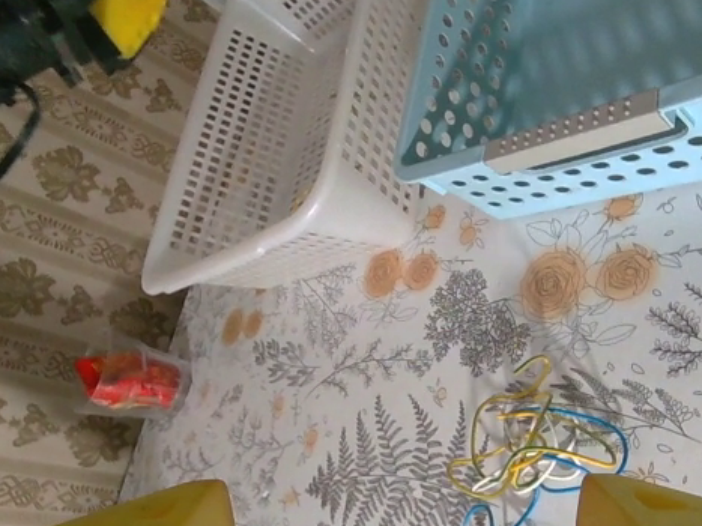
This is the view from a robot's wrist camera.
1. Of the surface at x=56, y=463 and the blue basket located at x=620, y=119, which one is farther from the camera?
the surface at x=56, y=463
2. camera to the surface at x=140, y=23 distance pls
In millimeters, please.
424 mm
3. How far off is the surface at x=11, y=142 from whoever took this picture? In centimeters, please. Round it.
68 cm
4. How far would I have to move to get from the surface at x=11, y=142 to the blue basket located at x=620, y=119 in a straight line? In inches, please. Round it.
26 in
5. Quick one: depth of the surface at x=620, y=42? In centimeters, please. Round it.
33 cm
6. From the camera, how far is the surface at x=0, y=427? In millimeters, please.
657 mm
